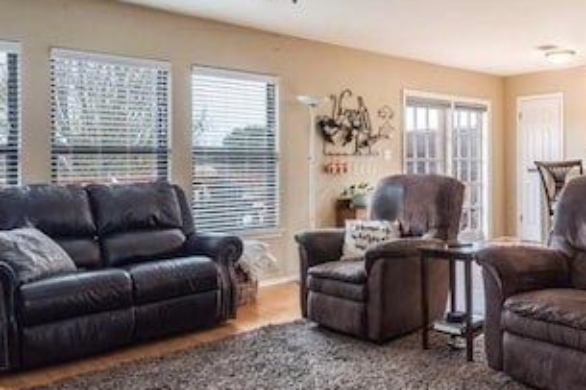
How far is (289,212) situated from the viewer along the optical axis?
5.83 meters

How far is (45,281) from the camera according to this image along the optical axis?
12.0ft

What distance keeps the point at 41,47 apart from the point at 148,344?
7.45 feet

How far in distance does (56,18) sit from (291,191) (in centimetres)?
251

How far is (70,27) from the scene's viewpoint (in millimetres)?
4580

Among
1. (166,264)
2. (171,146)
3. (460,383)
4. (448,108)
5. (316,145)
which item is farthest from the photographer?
(448,108)

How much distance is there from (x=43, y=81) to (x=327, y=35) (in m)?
2.55

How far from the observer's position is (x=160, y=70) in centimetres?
502

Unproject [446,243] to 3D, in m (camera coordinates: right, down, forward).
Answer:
(1.02, 0.31, 3.74)

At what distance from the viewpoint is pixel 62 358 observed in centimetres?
366

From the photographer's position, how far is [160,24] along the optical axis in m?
5.00

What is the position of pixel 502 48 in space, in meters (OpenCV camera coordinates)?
(2.32, -1.61, 6.04)

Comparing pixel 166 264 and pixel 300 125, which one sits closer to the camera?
pixel 166 264

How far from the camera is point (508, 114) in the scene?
7.97 meters

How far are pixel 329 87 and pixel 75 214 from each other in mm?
2887

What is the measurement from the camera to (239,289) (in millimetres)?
4846

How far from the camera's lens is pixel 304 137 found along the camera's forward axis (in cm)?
590

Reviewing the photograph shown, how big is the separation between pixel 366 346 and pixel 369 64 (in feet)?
12.2

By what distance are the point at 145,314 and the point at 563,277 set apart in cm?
256

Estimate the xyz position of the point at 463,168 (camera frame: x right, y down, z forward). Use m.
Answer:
(2.33, -0.36, 7.58)

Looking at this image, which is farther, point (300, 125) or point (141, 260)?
point (300, 125)

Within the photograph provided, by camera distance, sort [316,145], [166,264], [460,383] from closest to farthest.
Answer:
1. [460,383]
2. [166,264]
3. [316,145]
